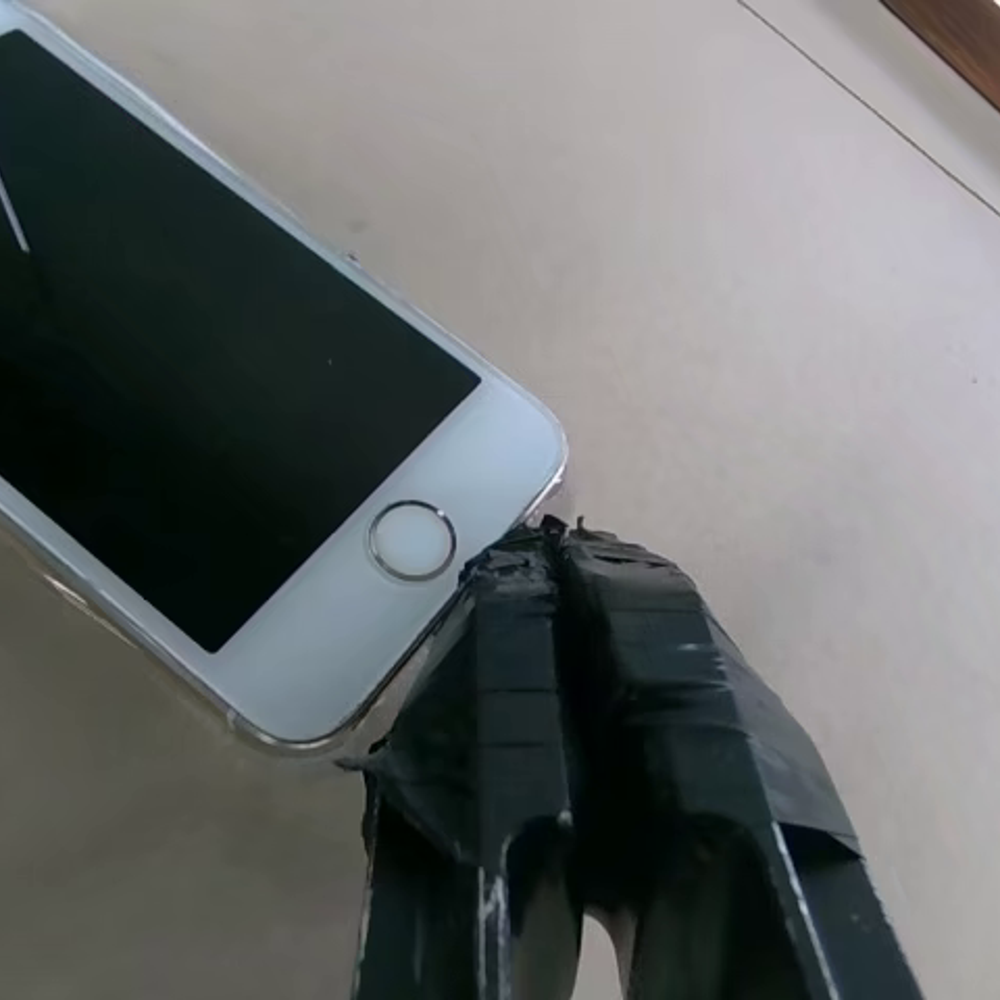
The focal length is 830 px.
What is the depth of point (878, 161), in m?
0.17
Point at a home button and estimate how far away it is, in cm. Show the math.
Pixel: (411, 536)
Edge pixels: (369, 541), (455, 541)
Span in pixels = 455 − 369 = 86 px
Real span ≈ 1.1 cm
Distance = focal length × real span ÷ span in pixels = 830 × 1.1 ÷ 86 = 10.6 cm
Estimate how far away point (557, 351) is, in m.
0.13
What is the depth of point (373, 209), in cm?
12.6
